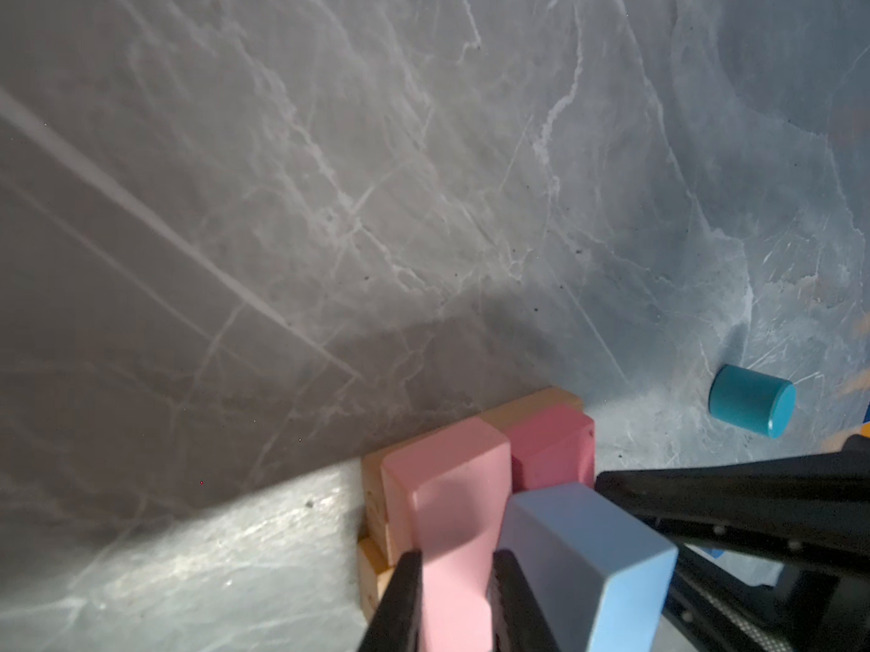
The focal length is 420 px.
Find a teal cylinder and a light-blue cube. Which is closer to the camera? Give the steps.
Teal cylinder: at (754, 399), depth: about 21.6 cm
Light-blue cube: at (596, 563), depth: about 8.9 cm
Compare the depths: 8.9 < 21.6
Answer: light-blue cube
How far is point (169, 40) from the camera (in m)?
0.075
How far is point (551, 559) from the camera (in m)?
0.096
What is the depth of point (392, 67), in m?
0.097
